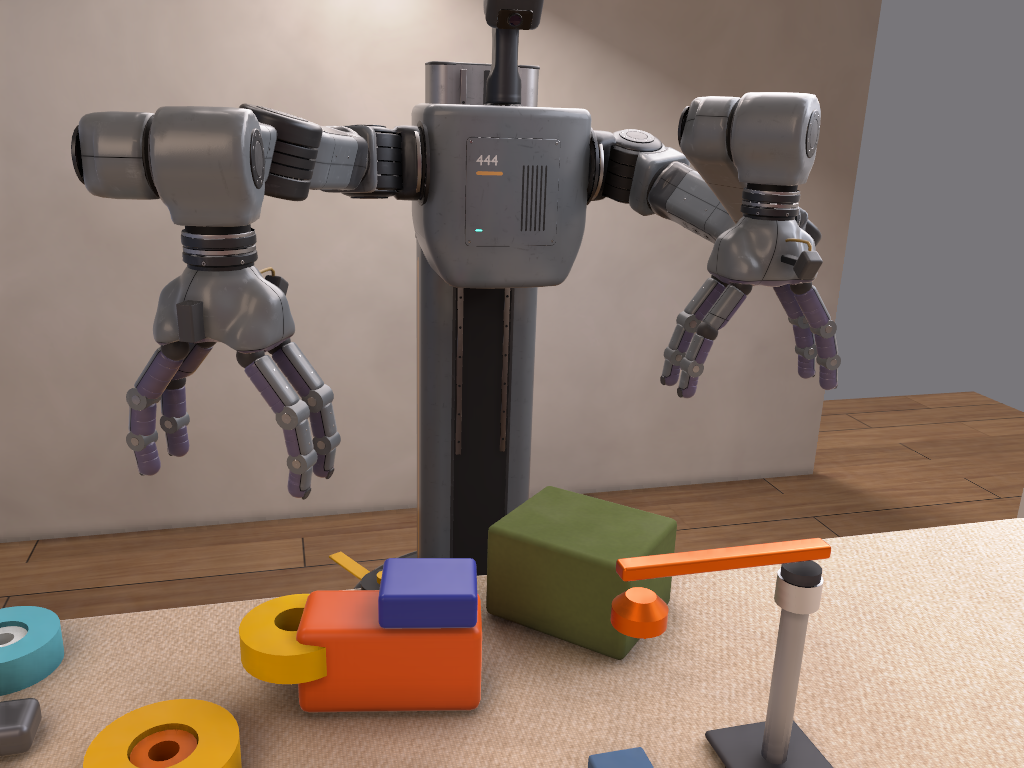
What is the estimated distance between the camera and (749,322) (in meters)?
3.000

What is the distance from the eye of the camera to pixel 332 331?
264.0 cm

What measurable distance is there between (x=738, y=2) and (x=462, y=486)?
5.846 feet

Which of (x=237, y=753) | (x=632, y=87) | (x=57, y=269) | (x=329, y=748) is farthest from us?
(x=632, y=87)

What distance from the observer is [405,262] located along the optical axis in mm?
2634

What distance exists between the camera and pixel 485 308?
172.6 centimetres

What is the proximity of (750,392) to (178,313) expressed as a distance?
2.631 m

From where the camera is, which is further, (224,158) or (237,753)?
(237,753)

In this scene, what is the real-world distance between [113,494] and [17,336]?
53.0 cm

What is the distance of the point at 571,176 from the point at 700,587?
75.4 centimetres

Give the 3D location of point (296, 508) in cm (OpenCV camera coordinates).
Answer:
(-68.1, 39.4, 278.0)

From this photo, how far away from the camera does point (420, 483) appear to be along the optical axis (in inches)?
72.54

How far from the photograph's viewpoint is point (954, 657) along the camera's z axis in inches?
37.03

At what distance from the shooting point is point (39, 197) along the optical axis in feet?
7.647

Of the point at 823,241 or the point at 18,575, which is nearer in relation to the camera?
the point at 18,575

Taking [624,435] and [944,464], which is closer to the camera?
[624,435]

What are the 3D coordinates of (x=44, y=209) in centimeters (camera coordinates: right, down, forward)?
(-124.6, -46.5, 234.2)

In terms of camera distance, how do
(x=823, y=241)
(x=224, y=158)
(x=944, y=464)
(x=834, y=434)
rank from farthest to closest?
(x=834, y=434)
(x=944, y=464)
(x=823, y=241)
(x=224, y=158)

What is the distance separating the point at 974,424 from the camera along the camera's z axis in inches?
151.76

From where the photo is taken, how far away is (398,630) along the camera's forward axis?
0.801 metres

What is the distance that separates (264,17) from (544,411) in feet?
4.685

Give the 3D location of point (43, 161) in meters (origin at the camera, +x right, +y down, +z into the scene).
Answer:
(-1.230, -0.584, 2.308)

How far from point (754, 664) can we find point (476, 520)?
3.282ft
